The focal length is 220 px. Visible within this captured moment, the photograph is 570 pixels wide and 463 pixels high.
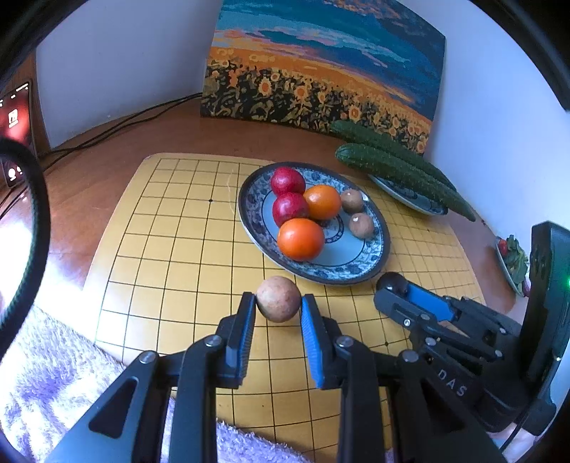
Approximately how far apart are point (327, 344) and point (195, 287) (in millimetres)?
100

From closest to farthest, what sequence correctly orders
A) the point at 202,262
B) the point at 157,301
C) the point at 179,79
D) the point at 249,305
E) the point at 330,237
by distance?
the point at 249,305 < the point at 157,301 < the point at 202,262 < the point at 330,237 < the point at 179,79

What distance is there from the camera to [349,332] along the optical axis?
145 millimetres

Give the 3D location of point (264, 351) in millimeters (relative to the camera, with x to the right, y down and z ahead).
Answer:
(-7, 70, 125)

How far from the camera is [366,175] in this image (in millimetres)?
298

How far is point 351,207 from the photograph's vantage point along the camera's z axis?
0.682 feet

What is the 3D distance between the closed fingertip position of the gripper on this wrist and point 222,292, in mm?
39

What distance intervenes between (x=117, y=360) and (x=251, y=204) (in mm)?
162

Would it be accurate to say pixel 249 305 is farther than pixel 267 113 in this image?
No

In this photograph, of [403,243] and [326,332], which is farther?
[403,243]

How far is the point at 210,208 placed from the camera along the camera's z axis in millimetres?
187

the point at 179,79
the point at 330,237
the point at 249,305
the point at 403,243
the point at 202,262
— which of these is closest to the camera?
the point at 249,305

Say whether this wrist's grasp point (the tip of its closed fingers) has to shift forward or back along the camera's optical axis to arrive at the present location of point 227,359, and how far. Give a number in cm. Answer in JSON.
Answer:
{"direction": "back", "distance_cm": 6.0}

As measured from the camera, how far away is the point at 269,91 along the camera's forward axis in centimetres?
30.4

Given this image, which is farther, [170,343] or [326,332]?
[170,343]

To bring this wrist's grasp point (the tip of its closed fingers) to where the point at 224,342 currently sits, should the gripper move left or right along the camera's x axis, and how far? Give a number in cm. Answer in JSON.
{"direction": "left", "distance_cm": 2.0}

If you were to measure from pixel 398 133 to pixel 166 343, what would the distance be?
1.688 ft

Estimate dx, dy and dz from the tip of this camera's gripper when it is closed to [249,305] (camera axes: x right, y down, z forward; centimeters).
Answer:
(-1.3, -0.3, -2.4)

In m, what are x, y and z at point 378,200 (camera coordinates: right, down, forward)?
(0.135, -0.054, 0.261)

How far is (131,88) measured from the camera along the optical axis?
0.26 m

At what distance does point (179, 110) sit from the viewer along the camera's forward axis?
1.054 feet

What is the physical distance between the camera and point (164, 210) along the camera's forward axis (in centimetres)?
17.5

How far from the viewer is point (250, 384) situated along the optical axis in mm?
110

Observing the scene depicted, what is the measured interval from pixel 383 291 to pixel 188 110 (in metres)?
0.41

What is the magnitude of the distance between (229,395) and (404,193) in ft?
1.08

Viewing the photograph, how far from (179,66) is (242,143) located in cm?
23.8

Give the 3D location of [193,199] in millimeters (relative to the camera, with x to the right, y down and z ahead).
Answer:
(-76, -39, 190)
